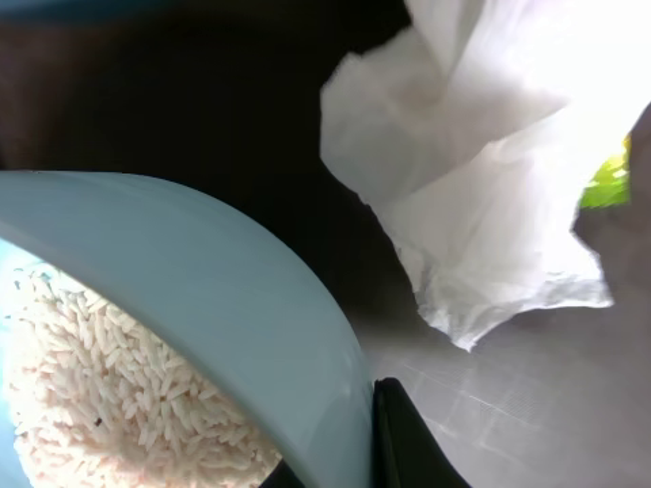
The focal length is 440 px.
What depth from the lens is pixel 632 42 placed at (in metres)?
0.082

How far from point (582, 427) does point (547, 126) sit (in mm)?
93

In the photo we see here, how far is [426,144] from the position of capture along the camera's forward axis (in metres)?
0.078

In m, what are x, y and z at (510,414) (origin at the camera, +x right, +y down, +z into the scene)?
(0.056, 0.052, 0.129)

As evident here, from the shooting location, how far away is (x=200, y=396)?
0.109 m

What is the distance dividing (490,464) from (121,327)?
11.3 centimetres

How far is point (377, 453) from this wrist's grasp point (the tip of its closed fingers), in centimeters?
1.8

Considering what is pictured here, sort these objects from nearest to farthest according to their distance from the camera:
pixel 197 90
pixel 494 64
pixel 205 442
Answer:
pixel 494 64
pixel 205 442
pixel 197 90

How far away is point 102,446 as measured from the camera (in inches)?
4.36

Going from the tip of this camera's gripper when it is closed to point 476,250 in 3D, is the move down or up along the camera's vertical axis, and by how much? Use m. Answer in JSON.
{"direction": "up", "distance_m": 0.032}

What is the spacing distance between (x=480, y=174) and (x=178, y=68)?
0.095m

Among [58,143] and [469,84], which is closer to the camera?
[469,84]

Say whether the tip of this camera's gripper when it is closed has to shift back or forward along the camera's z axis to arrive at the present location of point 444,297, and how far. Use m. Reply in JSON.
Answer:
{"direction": "forward", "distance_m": 0.022}

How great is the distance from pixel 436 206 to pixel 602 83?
42mm

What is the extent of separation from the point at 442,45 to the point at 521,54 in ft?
0.046

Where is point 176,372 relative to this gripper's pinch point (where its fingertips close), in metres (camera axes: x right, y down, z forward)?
(-0.043, -0.003, 0.015)

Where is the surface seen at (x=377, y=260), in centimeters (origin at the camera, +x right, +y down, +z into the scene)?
(1.6, 0.5, 13.0)

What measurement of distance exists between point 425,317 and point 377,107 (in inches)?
2.65

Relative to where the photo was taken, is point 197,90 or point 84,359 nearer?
point 84,359

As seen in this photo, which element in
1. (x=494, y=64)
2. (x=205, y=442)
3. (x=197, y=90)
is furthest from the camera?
(x=197, y=90)

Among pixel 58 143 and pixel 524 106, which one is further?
pixel 58 143

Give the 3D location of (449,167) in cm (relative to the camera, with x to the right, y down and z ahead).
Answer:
(2.3, -1.4, 8.0)

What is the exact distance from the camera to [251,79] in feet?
0.428

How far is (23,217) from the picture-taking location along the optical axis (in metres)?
0.059

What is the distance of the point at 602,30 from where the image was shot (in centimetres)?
7.5

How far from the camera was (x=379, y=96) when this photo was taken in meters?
0.076

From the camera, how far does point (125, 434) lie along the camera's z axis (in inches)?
4.33
